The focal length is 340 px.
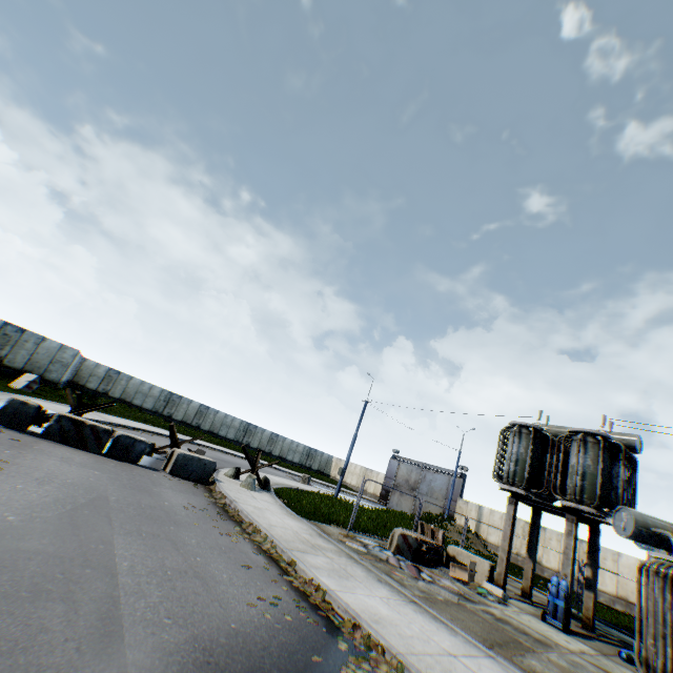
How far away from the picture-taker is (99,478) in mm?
8805

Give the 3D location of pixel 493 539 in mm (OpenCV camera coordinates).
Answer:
(14563, 18849, 31172)

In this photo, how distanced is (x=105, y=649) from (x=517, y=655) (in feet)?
25.7

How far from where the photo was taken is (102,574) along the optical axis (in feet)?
15.1

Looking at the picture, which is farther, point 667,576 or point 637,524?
point 637,524

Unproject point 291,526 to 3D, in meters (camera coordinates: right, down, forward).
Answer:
(-1.43, 6.09, 10.79)

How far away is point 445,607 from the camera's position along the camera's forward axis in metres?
8.38

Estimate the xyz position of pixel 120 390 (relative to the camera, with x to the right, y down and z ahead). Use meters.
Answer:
(-24.78, 6.21, 38.59)

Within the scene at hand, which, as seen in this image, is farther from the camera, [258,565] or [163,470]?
[163,470]

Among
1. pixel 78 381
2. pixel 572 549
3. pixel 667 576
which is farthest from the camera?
pixel 78 381

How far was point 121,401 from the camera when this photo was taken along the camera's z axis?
38531 mm

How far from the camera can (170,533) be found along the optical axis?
6.96 m

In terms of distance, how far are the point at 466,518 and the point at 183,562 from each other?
50.9ft

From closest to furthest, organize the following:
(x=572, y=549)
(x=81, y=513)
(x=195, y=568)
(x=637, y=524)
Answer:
(x=195, y=568)
(x=81, y=513)
(x=637, y=524)
(x=572, y=549)

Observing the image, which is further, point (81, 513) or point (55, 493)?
point (55, 493)

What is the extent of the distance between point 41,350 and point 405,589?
3007 centimetres

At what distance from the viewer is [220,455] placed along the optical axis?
87.6ft

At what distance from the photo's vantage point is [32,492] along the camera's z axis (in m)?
6.38

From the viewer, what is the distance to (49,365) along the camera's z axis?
2581 centimetres

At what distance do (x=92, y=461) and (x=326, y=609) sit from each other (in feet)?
27.8

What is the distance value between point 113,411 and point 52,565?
2704cm

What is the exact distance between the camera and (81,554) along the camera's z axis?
16.1 feet

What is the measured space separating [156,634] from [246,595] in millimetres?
2012
